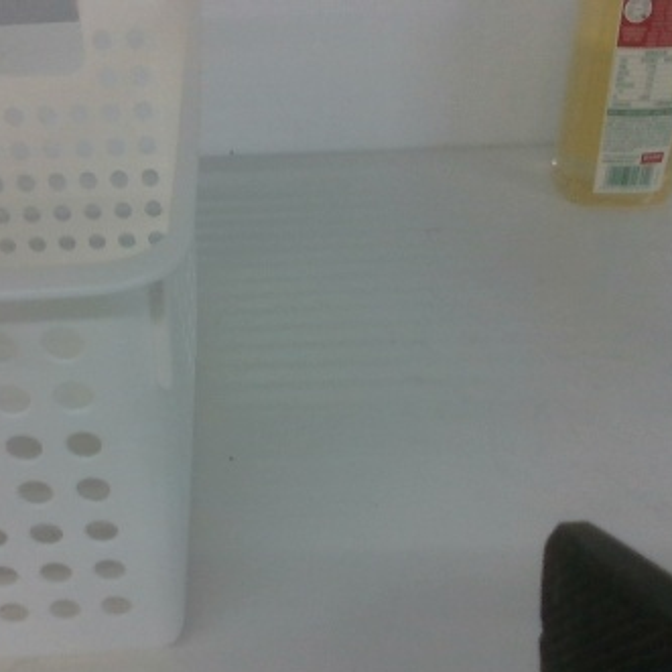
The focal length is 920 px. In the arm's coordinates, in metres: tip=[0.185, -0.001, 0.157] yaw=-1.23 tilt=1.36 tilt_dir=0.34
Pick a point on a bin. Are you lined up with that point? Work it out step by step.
Bin: at (59, 407)
Going straight down, the gripper lands: below the image
Gap right in the image: about -0.048 m
Gap up in the image: about 0.096 m
Image right, in the arm's axes = (cos(yaw), sin(yaw)) = (cos(-1.23), sin(-1.23)) = (0.334, -0.942)
Image up, in the arm's axes = (-sin(yaw), cos(yaw)) = (0.942, 0.334)
Move = gap right * image right + gap up * image up = -0.048 * (0.334, -0.942) + 0.096 * (0.942, 0.334) = (0.074, 0.077) m
New position = tip + move = (0.185, -0.001) + (0.074, 0.077) = (0.259, 0.076) m
Length of the move = sqrt(0.074^2 + 0.077^2) = 0.107 m
Lined up (within 0.02 m)? 0.107 >= 0.02, so no
